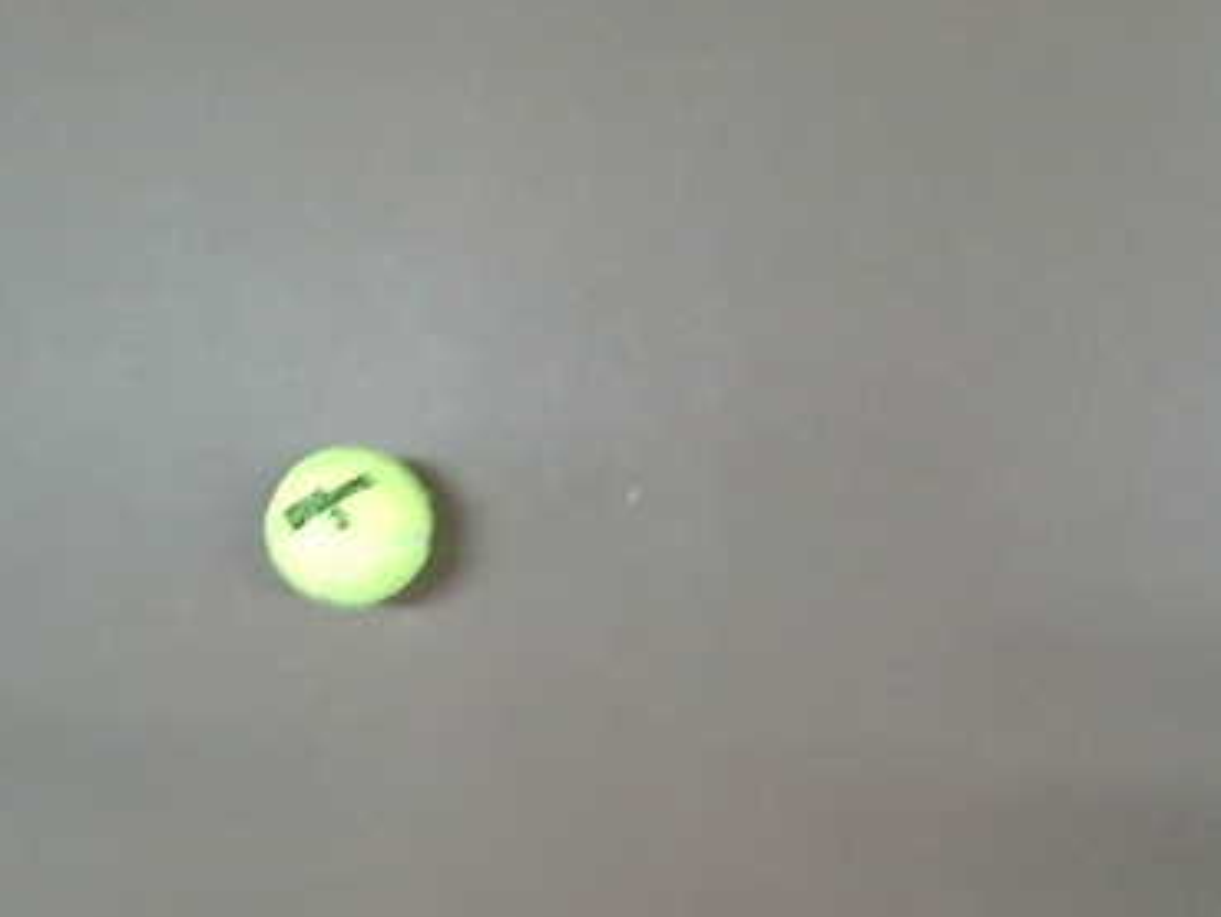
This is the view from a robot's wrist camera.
Question: Width of the ball seen at x=349, y=518 greater than 140 mm? Write 1 for yes and 0 for no.
Answer: 0

